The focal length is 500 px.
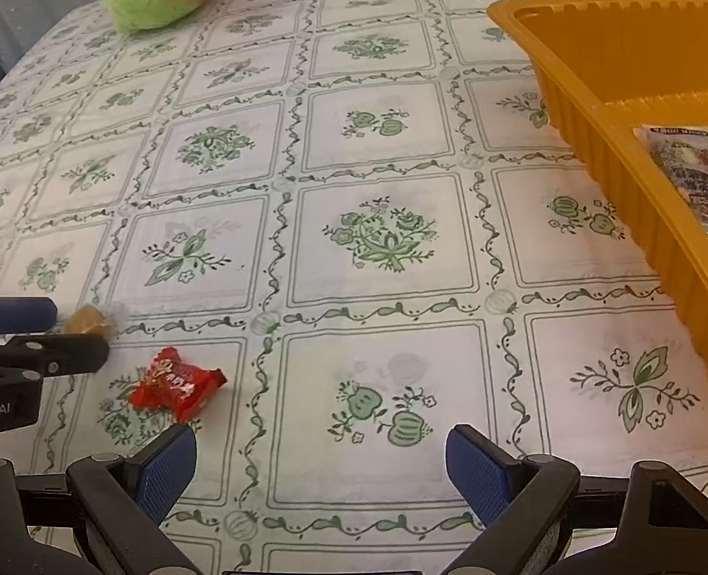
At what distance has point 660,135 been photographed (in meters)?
0.223

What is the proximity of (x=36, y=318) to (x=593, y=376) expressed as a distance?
25.5 centimetres

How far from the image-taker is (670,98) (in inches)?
10.57

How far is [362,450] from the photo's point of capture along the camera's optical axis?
18.0 centimetres

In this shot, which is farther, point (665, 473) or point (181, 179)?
point (181, 179)

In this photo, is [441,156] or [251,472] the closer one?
[251,472]

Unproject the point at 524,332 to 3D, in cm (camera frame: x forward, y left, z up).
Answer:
(19.6, -6.9, -1.7)

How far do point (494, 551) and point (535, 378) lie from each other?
0.429 ft

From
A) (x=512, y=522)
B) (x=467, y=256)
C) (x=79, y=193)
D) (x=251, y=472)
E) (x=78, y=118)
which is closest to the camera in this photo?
(x=512, y=522)

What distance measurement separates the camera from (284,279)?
0.233m

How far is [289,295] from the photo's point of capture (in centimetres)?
22.7

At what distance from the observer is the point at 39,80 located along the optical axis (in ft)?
1.494

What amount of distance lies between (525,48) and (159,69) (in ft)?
1.024

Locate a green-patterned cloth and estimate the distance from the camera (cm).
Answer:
(378, 242), 23.5 cm

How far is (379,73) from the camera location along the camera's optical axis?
0.316m

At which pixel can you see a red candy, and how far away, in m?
[180, 385], 0.187 m

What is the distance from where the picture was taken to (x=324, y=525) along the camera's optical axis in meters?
0.165

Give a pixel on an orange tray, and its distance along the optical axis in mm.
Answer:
(630, 112), 264 mm

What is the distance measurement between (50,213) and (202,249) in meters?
0.141

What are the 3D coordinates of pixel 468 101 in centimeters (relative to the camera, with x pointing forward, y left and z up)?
(28.7, -7.0, 11.2)
